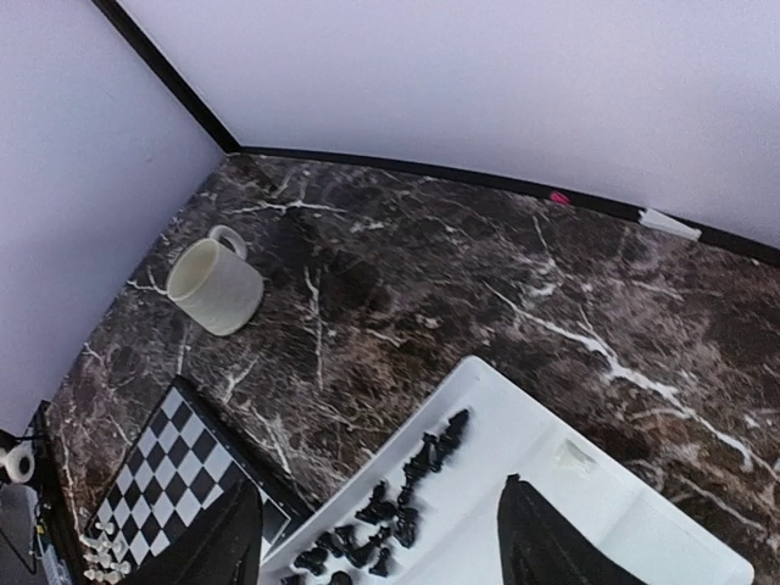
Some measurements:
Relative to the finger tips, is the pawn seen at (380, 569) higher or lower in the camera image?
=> Lower
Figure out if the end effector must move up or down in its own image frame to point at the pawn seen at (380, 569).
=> Down
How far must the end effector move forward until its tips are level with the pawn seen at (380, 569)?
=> 9.2 centimeters
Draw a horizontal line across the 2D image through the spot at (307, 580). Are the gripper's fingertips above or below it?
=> Above
